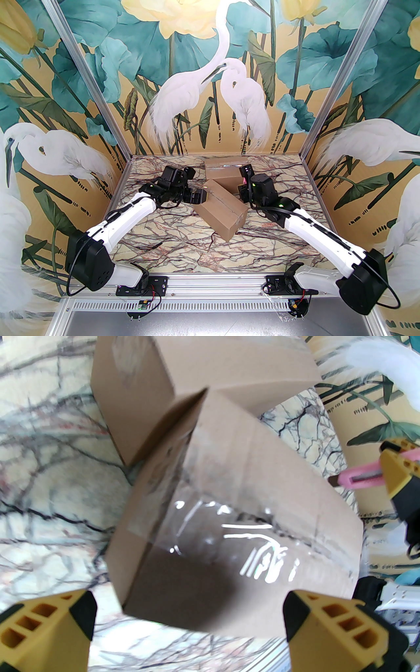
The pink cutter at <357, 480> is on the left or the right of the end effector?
Right.
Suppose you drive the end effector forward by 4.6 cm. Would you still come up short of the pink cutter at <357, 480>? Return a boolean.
True
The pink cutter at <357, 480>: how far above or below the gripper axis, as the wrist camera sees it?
Up: 1.8 cm.
